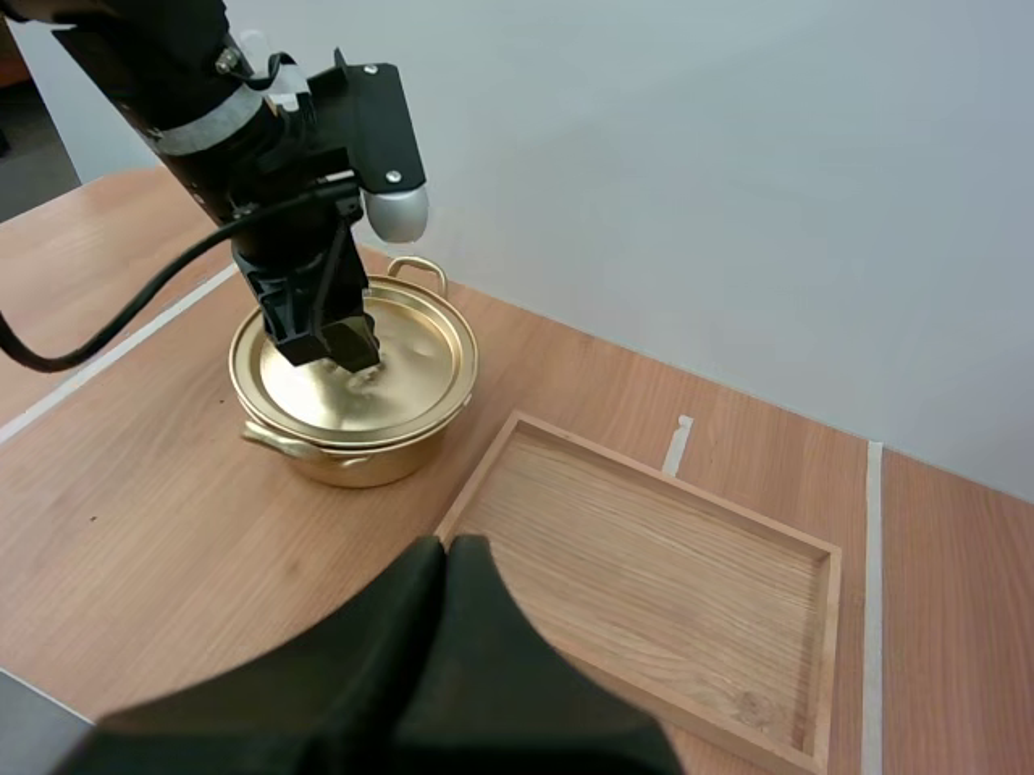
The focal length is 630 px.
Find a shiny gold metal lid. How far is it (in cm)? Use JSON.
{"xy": [385, 404], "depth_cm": 41.1}
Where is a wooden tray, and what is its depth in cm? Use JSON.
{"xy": [684, 598], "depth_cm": 41.5}
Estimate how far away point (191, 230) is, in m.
0.630
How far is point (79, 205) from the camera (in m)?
0.632
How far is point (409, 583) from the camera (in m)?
0.091
